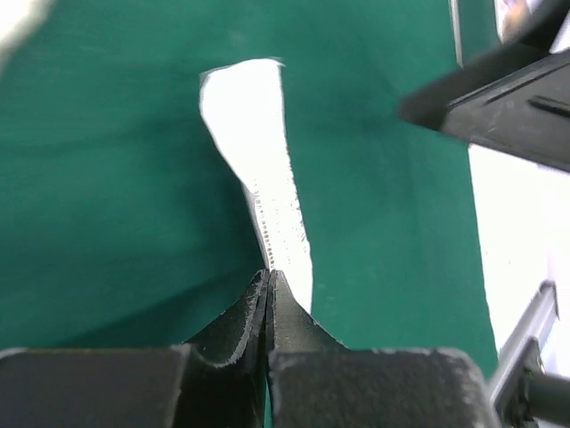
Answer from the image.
### Can you tell me which is farther away, the spot at pixel [193, 195] or the spot at pixel [507, 217]?
The spot at pixel [507, 217].

### how far is the spot at pixel [193, 195] from the spot at pixel [505, 330] in real life
A rough figure will do.
0.48 metres.

### Does the camera see the spot at pixel [443, 205] from a shorter distance than the spot at pixel [131, 235]?
Nope.

### In this picture, how far from the camera is the spot at pixel [505, 330]? A rough figure will do.
0.46 metres.

